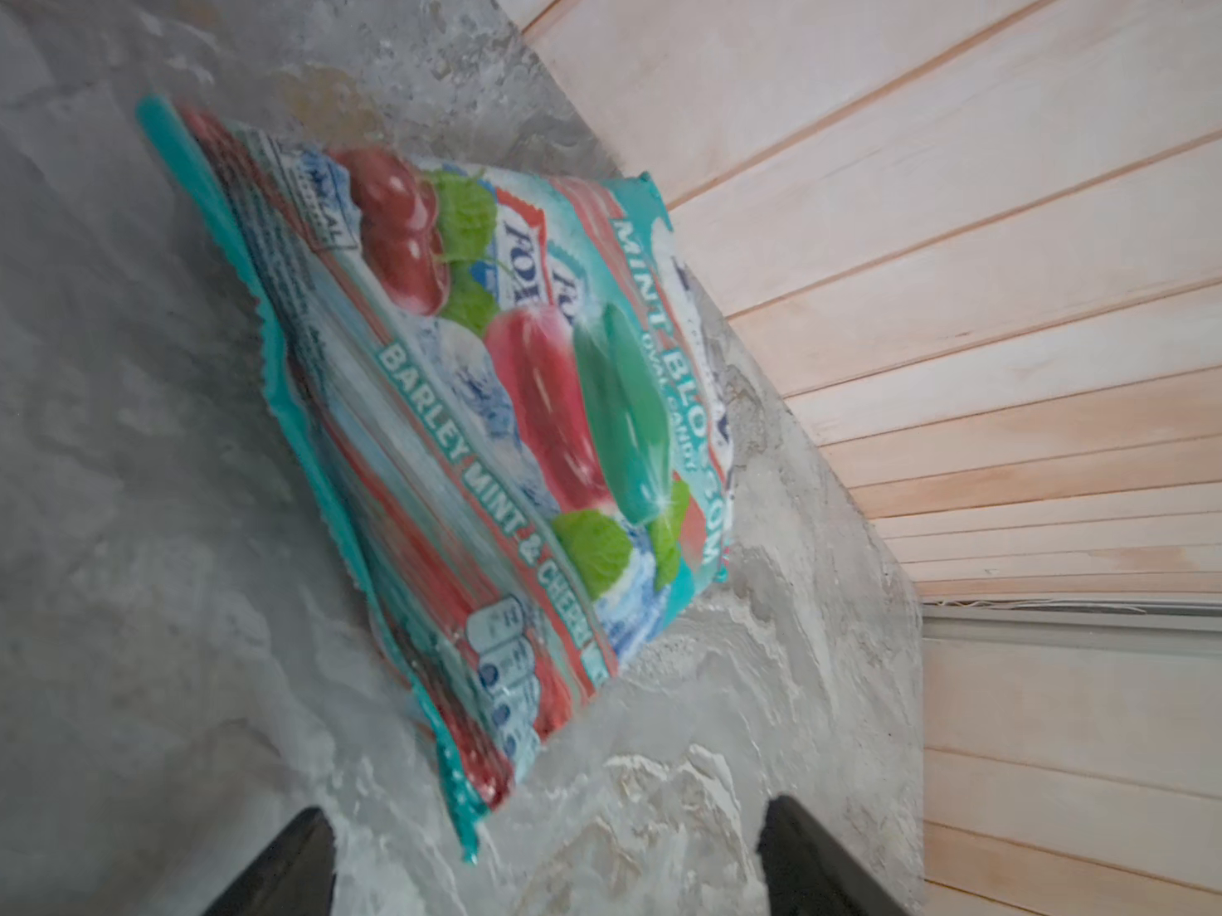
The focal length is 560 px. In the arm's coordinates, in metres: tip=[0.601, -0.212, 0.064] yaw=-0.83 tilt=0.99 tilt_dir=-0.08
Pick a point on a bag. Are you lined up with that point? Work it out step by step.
Bag: at (494, 399)
Where the gripper would land if lowered vertically: (445, 801)
Gap right in the picture ≈ 0.000 m
Gap up in the picture ≈ 0.074 m
Picture right, in the arm's axes = (cos(yaw), sin(yaw)) = (cos(-0.83), sin(-0.83)) = (0.675, -0.738)
Picture up, in the arm's axes = (-sin(yaw), cos(yaw)) = (0.738, 0.675)
Move = gap right × picture right + gap up × picture up = 0.000 × (0.675, -0.738) + 0.074 × (0.738, 0.675) = (0.055, 0.050) m
Goal = tip + move = (0.601, -0.212) + (0.055, 0.050) = (0.656, -0.162) m
Distance to move = √(0.055² + 0.050²) = 0.074 m
Lined up (within 0.02 m)? 0.074 ≥ 0.02, so no
